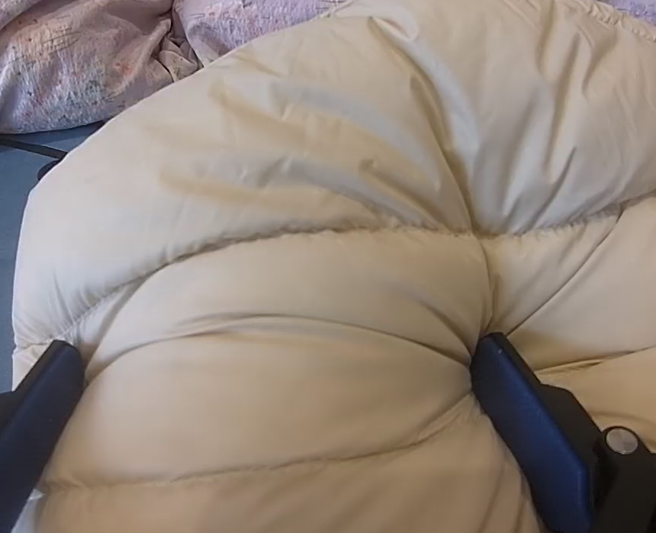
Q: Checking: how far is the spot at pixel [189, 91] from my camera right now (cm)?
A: 9.9
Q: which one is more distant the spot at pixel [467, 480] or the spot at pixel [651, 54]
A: spot at pixel [651, 54]
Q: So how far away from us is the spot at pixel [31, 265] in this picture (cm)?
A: 9.6
